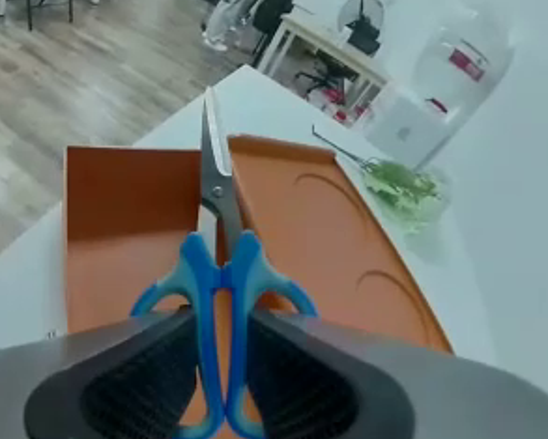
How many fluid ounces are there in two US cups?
16 US fluid ounces
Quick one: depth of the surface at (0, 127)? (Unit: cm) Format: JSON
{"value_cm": 83.4}
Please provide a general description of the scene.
A gripper with black fingers holds a pair of blue-handled scissors above an open orange box on a white surface. A large clear bottle and a clear item with green contents are nearby. A wood-toned floor, a desk and a dark chair are visible in the background.
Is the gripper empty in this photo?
No, the gripper is holding a pair of scissors.
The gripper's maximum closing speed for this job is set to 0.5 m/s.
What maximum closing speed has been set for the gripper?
0.5 m/s
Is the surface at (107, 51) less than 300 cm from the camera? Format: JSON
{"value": true}
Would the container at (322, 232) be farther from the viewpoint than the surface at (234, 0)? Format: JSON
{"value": false}
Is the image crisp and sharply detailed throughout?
No, the image is rather soft, with little fine detail visible.
